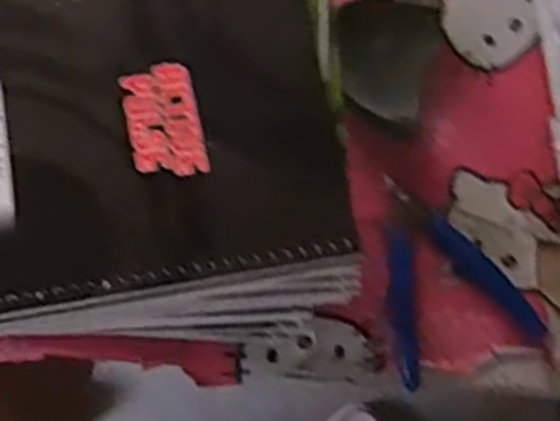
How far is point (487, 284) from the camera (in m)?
0.528
